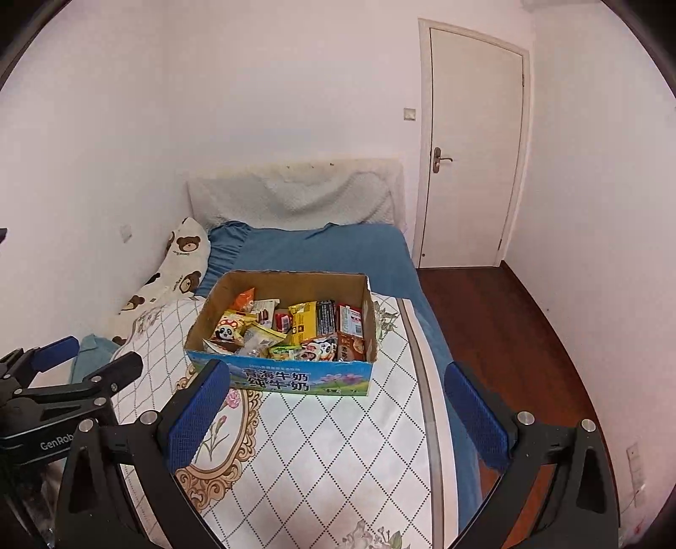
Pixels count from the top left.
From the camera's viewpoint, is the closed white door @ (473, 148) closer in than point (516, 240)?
Yep.

